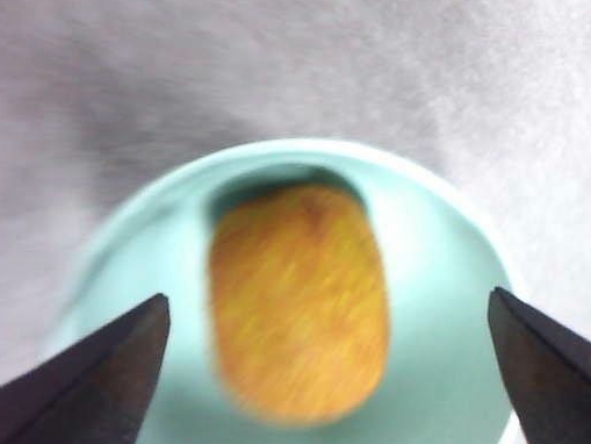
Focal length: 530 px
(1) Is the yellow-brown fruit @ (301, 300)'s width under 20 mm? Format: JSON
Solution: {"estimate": false}
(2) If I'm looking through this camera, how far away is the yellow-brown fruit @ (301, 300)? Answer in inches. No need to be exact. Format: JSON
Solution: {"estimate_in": 6}
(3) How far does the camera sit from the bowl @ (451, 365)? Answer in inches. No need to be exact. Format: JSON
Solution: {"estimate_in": 8}
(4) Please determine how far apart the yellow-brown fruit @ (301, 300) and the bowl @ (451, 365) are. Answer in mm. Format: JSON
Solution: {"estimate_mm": 82}
